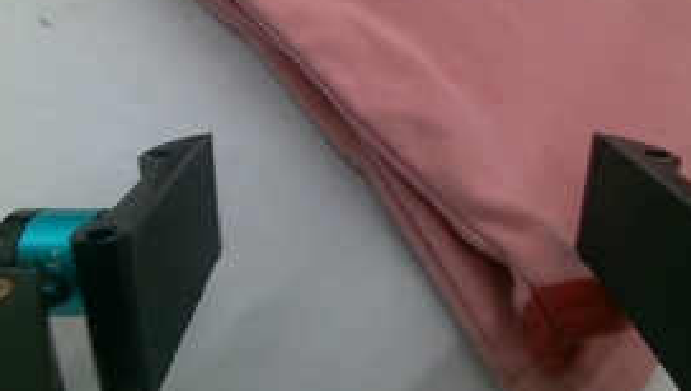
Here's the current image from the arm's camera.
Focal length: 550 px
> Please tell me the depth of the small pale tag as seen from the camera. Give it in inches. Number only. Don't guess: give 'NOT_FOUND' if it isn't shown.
NOT_FOUND
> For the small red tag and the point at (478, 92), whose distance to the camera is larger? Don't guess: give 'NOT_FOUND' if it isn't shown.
point at (478, 92)
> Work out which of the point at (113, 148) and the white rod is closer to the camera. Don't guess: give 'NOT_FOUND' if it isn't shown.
NOT_FOUND
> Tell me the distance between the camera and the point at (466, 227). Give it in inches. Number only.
4.0
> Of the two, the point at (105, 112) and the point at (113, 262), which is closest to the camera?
point at (113, 262)
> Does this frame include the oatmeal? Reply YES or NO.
NO
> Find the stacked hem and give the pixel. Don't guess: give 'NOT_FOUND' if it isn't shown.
(448, 229)
